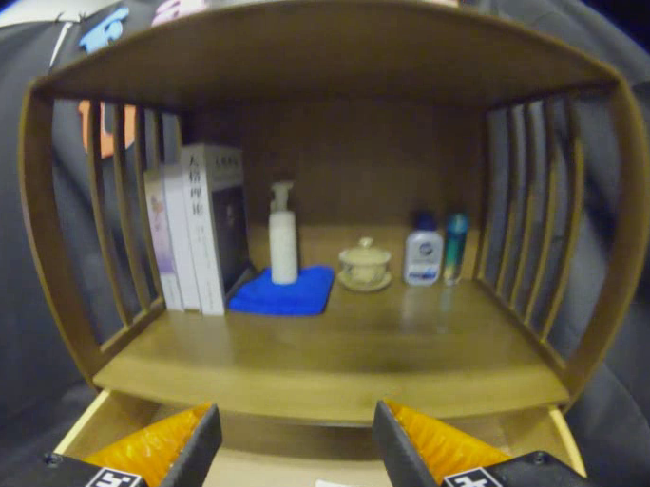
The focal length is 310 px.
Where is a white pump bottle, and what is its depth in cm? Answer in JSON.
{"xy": [283, 235], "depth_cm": 48.0}
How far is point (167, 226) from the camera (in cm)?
38.0
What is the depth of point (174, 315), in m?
0.422
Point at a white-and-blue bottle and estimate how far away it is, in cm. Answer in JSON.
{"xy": [423, 251], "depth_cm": 47.4}
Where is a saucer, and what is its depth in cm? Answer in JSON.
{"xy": [366, 284], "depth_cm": 47.1}
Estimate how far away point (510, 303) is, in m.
0.372
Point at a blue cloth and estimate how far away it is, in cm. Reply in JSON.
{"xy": [286, 292], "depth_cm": 45.5}
